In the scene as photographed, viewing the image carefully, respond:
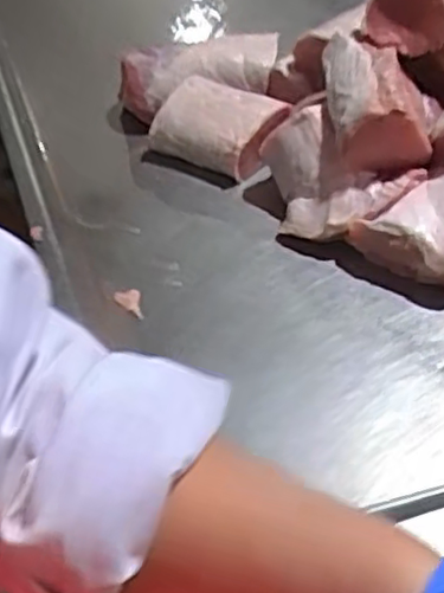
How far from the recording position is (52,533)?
28.6cm

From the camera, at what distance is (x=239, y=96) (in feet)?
3.318

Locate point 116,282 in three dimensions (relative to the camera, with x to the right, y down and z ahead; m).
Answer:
(-0.120, -0.014, 0.908)

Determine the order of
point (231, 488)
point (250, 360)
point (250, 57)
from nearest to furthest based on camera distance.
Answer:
point (231, 488) < point (250, 360) < point (250, 57)

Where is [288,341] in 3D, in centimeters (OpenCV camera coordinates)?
(6.9, 4.7, 79.6)

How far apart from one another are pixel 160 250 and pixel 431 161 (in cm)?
31.8

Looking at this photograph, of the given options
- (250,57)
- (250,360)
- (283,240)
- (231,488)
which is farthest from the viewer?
(250,57)

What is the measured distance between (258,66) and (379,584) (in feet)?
3.002

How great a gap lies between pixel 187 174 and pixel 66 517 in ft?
2.502

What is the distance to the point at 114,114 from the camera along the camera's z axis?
115.6 centimetres

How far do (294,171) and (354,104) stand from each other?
11.4cm

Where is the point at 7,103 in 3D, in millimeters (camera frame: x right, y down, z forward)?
(-297, -263, 1150)

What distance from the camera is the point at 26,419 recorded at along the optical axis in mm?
322

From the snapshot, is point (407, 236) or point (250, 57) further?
point (250, 57)

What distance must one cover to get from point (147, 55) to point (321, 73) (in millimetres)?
269

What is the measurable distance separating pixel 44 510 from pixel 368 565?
12.4cm

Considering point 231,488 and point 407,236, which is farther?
point 407,236

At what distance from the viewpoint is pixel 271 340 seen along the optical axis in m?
0.799

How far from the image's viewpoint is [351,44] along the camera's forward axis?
0.898 m

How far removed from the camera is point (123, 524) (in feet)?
0.930

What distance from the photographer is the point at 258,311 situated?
820mm

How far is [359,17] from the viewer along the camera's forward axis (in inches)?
36.78
